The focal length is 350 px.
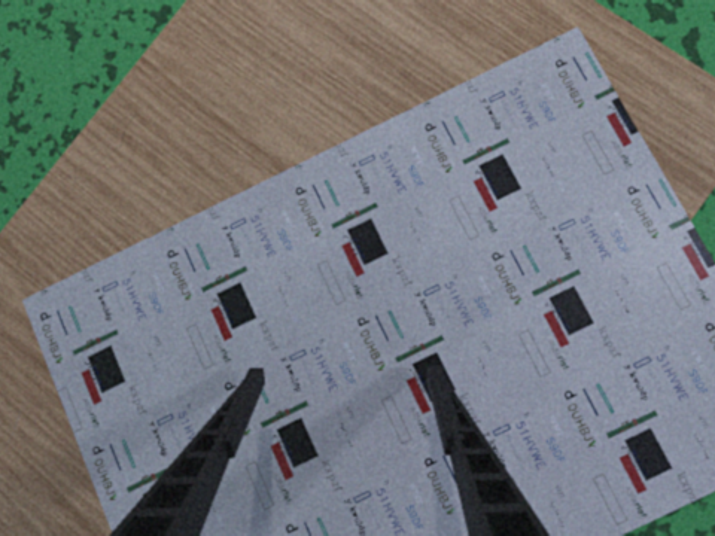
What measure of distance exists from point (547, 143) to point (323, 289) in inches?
4.89

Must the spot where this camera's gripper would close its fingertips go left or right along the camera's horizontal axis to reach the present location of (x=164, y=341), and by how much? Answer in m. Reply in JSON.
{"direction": "left", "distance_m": 0.086}

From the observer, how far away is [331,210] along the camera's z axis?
168 millimetres

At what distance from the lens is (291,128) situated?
17.3 cm

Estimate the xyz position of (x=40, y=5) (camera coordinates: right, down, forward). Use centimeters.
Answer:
(-16.4, -13.6, 19.0)

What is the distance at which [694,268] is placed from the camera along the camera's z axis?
0.15 m

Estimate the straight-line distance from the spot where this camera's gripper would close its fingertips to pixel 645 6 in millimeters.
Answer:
221

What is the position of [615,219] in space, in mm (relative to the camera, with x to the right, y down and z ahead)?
(117, -22, 157)

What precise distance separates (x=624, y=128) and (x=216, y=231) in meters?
0.20

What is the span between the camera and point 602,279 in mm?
155

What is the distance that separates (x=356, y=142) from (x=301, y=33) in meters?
0.06

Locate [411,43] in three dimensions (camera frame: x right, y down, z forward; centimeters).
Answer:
(2.6, -10.9, 17.1)

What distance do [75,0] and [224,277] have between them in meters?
0.17

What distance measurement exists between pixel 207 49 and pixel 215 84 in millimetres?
18

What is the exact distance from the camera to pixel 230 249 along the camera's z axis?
17.1cm

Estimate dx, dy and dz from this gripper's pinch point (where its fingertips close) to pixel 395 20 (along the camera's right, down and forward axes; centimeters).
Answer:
(2.3, -16.6, 2.4)

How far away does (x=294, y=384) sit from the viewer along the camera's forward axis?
0.16m

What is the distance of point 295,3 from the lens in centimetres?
17.8

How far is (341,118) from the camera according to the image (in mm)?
171

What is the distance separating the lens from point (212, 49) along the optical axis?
18.0 cm

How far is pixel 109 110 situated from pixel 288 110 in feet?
0.30
